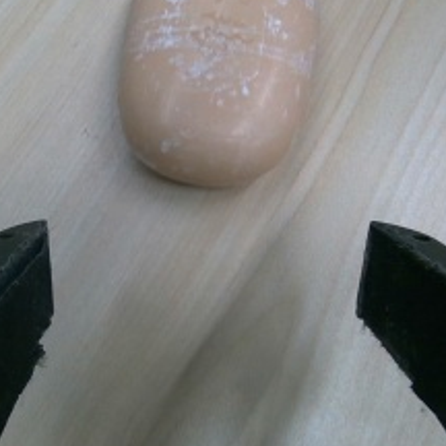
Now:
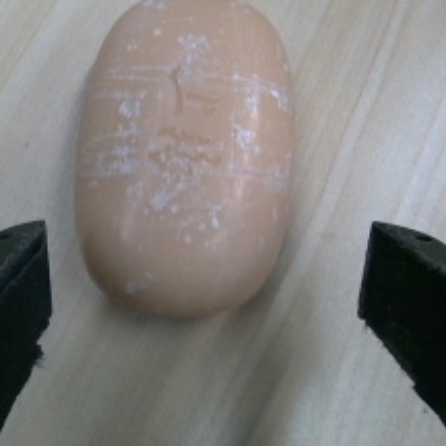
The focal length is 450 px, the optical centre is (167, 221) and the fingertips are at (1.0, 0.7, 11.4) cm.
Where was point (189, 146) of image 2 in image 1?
[226, 27]
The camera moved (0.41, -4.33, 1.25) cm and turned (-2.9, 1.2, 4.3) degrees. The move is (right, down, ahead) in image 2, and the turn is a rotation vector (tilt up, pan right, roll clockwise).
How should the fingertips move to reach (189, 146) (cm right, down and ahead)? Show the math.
In image 1: (226, 27)
Lens distortion: small
With the camera's turn undone = (226, 27) rotated by (2.9, -1.2, -4.3) degrees = (202, -4)
Shift in y = -4 - 146 = -150 px
Pixels from centre = -4 - 221 = -225 px
Depth = (focal length * move down - pixels from centre * move ahead) / shift = (450 * (-4.33) - (-225) * 1.25) / (-150) = (-1948.5 - (-281.25)) / (-150) = -1667.25 / (-150) = 11.1 cm
Right of the camera = (x - centre x) * depth / focal length = (189 - 167) * 11.1 / 450 = 0.5 cm
Down from the camera = (y - centre y) * depth / focal length = (146 - 221) * 11.1 / 450 = -1.9 cm
From the fingertips = (right, down, depth) - fingertips = (0.5, -1.9, 11.1) - (1.0, 0.7, 11.4) = (-0.5, -2.6, -0.3) cm
Would closing now pinch that exact spot? no
